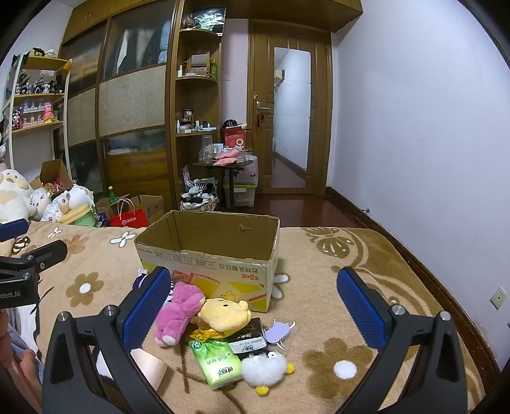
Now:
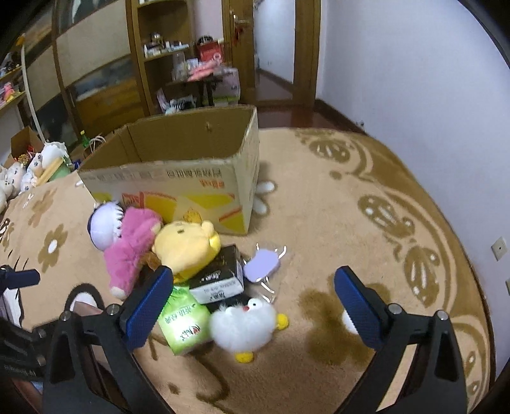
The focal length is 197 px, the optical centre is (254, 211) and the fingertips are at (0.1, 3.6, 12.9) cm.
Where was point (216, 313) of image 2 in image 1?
[246, 359]
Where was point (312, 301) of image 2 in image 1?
[312, 357]
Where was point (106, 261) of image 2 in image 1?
[158, 317]
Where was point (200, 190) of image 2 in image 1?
[240, 279]
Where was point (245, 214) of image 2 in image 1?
[268, 298]
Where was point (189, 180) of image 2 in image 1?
[234, 272]
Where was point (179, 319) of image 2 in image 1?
[217, 362]
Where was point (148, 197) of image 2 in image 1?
[196, 277]
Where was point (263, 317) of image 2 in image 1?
[279, 362]
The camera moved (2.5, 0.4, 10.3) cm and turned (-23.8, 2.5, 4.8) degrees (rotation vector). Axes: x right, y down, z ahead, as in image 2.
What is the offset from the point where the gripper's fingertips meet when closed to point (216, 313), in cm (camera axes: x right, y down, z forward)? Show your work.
Same point in image 1: (246, 359)
Lens distortion: too large to triangulate
Depth ~ 15.1 cm
Right of the camera ~ -3.3 cm
Down from the camera ~ 8.7 cm
Offset = (right, down, depth) - fingertips = (-3.3, 8.7, 15.1) - (0.1, 3.6, 12.9) = (-3.4, 5.1, 2.2) cm
Is that point where the fingertips would close? no
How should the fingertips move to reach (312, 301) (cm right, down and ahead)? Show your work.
Same point in image 1: (312, 357)
Lens distortion: too large to triangulate
Depth ~ 18.6 cm
Right of the camera ~ 6.1 cm
Down from the camera ~ 9.5 cm
Offset = (right, down, depth) - fingertips = (6.1, 9.5, 18.6) - (0.1, 3.6, 12.9) = (6.0, 5.9, 5.7) cm
Is that point where the fingertips would close? no
